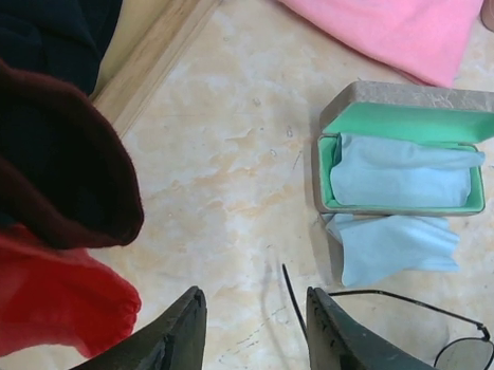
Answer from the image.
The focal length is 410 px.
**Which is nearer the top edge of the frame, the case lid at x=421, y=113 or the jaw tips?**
The case lid at x=421, y=113 is closer to the top edge than the jaw tips.

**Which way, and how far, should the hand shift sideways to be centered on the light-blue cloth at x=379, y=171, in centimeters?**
It comes to 10.7 centimeters right.

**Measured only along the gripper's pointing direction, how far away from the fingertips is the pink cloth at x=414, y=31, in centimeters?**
About 31.6 centimeters along the axis.

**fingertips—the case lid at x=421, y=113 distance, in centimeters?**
Distance is 23.5 centimeters.

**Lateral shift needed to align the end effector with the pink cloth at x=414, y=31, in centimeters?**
Probably 14.4 centimeters right.

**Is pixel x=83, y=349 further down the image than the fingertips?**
Yes.

